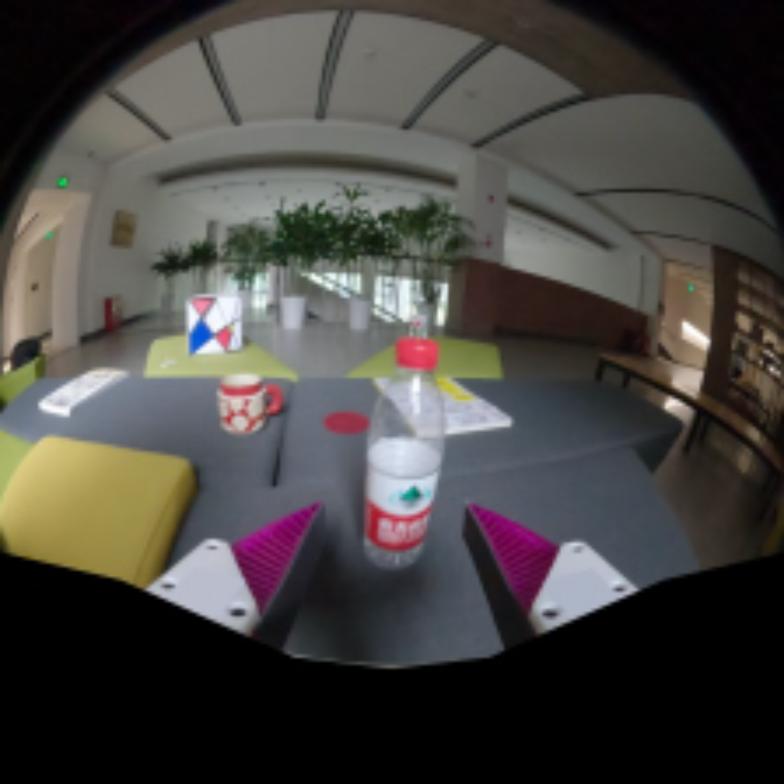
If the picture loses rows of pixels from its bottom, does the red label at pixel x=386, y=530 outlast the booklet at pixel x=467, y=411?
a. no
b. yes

a

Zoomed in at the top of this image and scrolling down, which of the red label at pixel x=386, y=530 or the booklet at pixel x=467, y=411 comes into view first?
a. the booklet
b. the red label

a

